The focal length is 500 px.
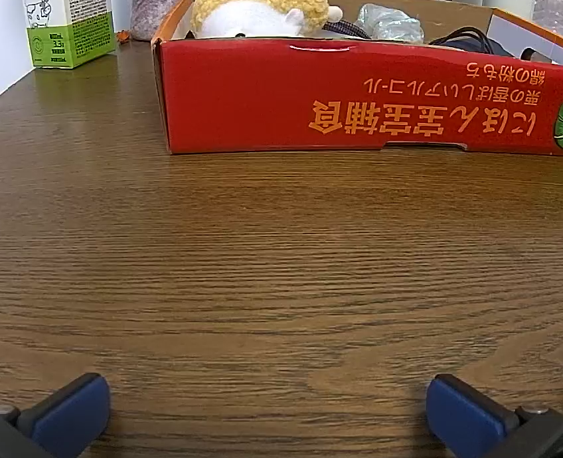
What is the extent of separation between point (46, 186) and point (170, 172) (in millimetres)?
74

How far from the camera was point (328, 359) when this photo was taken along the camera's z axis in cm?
16.7

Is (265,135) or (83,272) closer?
(83,272)

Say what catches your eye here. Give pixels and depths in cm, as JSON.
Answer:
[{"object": "wooden table", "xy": [262, 252], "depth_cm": 21.6}, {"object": "yellow-and-white plush toy", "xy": [259, 6], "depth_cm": 30.0}, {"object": "shallow red cardboard box", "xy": [384, 108], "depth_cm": 28.3}, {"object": "crumpled pale green packet", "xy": [389, 22], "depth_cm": 41.7}]

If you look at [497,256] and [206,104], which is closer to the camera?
[497,256]

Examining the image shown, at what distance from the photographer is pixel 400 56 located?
0.264 meters

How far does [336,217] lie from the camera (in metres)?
0.239

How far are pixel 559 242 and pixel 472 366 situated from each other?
0.350 ft

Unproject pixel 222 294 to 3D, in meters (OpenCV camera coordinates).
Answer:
(-0.023, 0.026, 0.193)

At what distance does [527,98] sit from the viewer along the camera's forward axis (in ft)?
0.928

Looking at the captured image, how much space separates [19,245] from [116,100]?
19.5 centimetres

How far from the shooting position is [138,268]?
20.5 cm

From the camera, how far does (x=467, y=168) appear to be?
0.291 meters

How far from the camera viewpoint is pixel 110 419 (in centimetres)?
14.3

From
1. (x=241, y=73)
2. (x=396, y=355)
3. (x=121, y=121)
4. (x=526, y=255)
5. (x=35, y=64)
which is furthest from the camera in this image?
(x=35, y=64)

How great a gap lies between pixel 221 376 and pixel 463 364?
85 millimetres

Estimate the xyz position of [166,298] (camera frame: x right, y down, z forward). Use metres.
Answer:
(-0.045, 0.027, 0.191)

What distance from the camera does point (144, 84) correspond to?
41.0 cm
